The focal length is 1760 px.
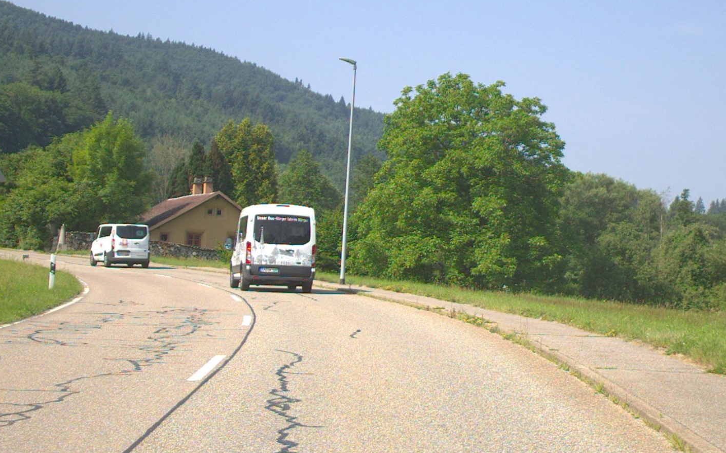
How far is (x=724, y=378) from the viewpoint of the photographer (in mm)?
17474

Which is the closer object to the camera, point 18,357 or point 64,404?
point 64,404

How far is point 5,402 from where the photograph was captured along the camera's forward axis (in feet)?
49.0

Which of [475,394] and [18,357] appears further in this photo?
[18,357]

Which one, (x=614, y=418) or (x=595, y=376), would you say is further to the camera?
(x=595, y=376)

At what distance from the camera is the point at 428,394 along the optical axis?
16069 mm

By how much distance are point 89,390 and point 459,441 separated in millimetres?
4880

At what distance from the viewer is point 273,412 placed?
14294mm

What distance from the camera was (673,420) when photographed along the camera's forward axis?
43.2 ft

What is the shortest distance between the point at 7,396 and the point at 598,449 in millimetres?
5804

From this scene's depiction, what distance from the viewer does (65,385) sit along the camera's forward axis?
1641 cm

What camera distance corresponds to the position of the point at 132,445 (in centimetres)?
1204

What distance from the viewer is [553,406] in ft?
49.6

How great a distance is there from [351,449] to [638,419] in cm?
303

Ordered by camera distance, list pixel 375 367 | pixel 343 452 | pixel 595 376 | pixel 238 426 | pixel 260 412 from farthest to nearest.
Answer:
1. pixel 375 367
2. pixel 595 376
3. pixel 260 412
4. pixel 238 426
5. pixel 343 452

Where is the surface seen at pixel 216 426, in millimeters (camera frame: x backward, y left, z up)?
(-13219, 1097, -1493)

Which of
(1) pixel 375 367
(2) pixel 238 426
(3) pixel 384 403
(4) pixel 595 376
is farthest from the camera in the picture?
(1) pixel 375 367

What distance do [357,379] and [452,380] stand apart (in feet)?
3.14

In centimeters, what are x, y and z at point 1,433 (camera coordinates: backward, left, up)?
(-1270, 259, -148)

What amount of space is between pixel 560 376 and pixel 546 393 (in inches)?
88.9

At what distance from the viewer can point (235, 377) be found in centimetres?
1769

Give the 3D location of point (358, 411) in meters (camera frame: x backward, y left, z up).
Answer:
(-14.43, 0.04, -1.51)

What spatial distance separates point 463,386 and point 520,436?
164 inches
